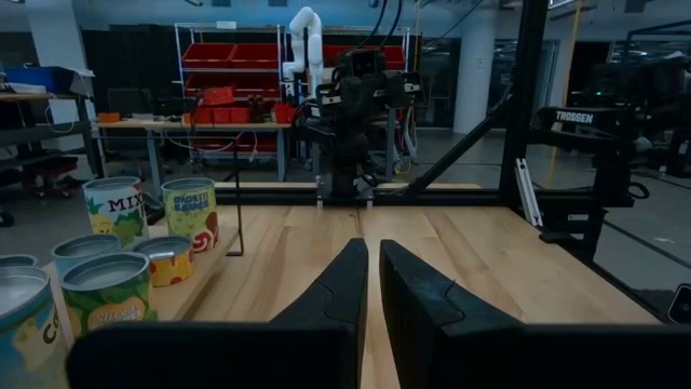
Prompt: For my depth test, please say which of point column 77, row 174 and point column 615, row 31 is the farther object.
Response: point column 615, row 31

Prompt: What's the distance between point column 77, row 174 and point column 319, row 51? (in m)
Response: 3.14 metres

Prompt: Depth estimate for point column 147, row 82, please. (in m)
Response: 4.41 metres

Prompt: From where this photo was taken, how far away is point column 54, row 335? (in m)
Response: 0.20 metres

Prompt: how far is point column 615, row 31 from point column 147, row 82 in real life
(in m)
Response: 6.21 metres

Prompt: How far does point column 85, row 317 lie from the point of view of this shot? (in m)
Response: 0.27 metres

